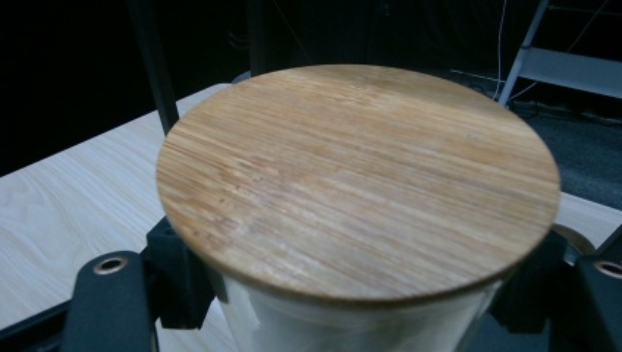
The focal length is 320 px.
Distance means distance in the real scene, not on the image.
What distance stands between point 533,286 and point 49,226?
0.390 m

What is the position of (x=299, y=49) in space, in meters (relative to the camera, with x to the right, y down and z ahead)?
(-0.053, -0.647, 1.628)

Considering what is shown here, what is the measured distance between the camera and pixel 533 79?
5.510 ft

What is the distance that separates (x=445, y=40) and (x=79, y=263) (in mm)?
2162

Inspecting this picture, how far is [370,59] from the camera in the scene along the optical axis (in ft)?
5.318

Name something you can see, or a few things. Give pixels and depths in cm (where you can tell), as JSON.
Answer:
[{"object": "round lid", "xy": [358, 175]}, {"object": "rack post", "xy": [153, 65], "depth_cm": 19.9}]

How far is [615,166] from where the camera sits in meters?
1.464

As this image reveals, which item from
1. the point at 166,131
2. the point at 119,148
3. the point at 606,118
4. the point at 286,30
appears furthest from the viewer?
the point at 606,118

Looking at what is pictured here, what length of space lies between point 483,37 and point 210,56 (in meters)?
1.498

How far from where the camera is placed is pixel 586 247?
298 millimetres

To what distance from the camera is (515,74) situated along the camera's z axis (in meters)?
1.607

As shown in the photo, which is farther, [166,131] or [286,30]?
[286,30]

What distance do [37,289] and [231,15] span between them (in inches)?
59.99

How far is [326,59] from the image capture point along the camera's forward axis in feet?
5.356

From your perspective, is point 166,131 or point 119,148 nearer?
point 166,131

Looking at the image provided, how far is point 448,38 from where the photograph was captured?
192.7 centimetres

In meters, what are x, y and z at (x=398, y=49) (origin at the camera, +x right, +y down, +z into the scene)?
(0.539, -0.777, 1.952)

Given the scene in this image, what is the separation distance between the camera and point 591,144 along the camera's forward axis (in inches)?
63.23
